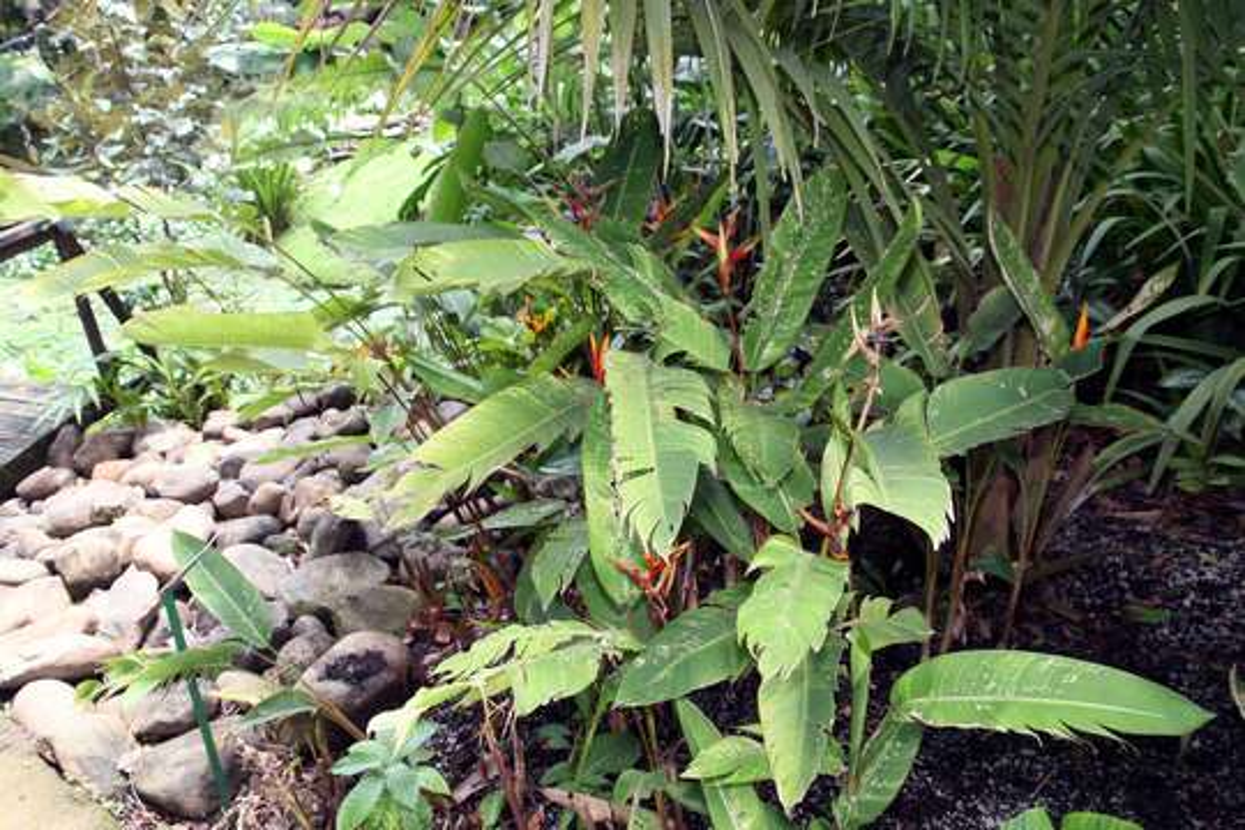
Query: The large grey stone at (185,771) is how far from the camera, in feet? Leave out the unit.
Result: 7.7
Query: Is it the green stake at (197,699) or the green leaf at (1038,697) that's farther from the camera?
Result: green stake
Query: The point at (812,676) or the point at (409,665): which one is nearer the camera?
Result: point at (812,676)
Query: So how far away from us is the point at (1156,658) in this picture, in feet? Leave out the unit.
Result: 7.5
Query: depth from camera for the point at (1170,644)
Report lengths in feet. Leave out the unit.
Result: 7.6
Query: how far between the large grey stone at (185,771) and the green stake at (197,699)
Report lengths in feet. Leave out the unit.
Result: 0.7
